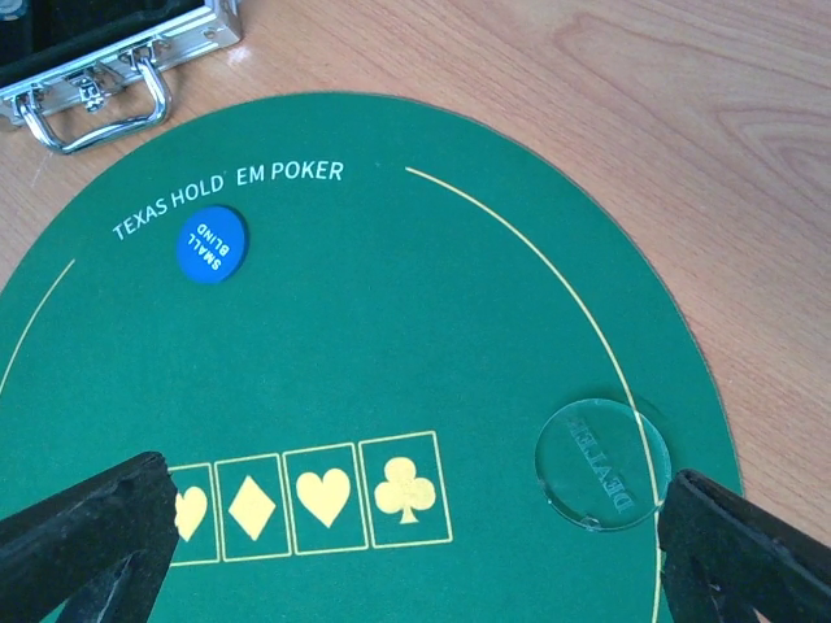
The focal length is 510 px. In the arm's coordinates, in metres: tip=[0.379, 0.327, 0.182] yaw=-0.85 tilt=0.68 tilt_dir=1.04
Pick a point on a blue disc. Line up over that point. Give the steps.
Blue disc: at (212, 245)
Going straight down, the gripper lands at: (506, 422)
Offset right in the picture ≈ -0.173 m
Offset up in the picture ≈ 0.103 m
Picture right, in the arm's axes = (cos(yaw), sin(yaw)) = (cos(-0.85), sin(-0.85)) = (0.660, -0.751)
Picture up, in the arm's axes = (-sin(yaw), cos(yaw)) = (0.751, 0.660)
Move = offset right * picture right + offset up * picture up = -0.173 * (0.660, -0.751) + 0.103 * (0.751, 0.660) = (-0.037, 0.198) m
New position = tip + move = (0.379, 0.327) + (-0.037, 0.198) = (0.342, 0.525) m
Distance to move = sqrt((-0.037)^2 + 0.198^2) = 0.201 m
Already lined up (within 0.02 m)? 0.201 >= 0.02, so no
